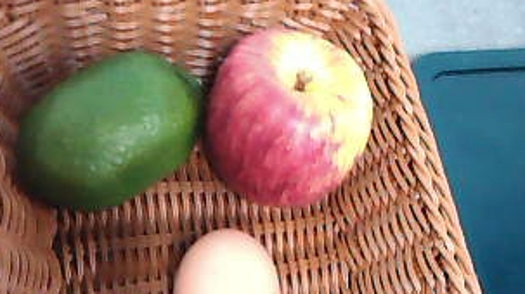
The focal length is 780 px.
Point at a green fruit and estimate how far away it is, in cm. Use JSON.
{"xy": [115, 128], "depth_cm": 30.8}
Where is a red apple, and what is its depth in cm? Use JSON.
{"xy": [288, 111], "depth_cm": 31.5}
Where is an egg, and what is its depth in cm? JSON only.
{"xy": [227, 277], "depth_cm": 31.4}
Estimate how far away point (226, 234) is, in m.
0.329
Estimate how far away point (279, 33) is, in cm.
33.7
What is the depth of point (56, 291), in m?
0.326
